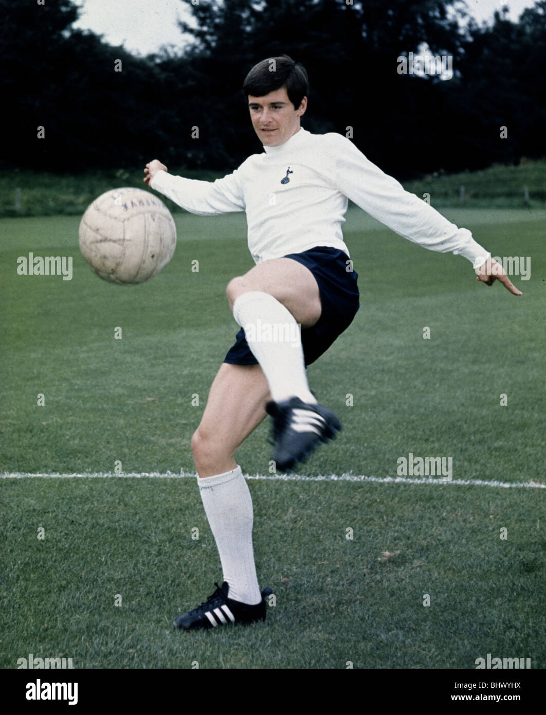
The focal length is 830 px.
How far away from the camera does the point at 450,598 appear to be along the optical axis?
366cm

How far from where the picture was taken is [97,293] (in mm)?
13250

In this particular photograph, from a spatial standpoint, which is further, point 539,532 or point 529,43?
point 529,43

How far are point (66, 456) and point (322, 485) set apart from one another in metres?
1.87

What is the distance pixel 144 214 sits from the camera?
357 centimetres

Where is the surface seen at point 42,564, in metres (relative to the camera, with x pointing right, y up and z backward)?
(-1.12, -1.00, -4.01)

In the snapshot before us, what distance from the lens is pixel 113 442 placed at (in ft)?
19.9

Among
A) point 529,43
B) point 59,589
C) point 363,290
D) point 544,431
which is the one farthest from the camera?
point 529,43

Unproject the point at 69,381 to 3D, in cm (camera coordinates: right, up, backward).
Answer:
(-197, -23, -803)

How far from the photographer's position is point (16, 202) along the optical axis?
27391 mm

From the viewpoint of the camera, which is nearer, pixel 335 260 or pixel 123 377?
pixel 335 260

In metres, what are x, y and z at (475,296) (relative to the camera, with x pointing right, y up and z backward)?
(3.33, 1.01, -13.59)

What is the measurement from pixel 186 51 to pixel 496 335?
36.1 metres

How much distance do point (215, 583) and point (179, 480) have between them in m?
1.72

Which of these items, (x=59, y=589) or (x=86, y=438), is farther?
(x=86, y=438)

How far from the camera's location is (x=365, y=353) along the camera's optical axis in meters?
9.39

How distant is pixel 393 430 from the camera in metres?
6.41

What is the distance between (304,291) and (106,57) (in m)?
37.8

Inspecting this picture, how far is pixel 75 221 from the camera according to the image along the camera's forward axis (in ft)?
81.8

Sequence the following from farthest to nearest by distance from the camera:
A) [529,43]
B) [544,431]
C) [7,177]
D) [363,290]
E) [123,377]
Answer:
[529,43]
[7,177]
[363,290]
[123,377]
[544,431]

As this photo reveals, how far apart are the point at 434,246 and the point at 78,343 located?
708cm

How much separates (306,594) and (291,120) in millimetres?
2078
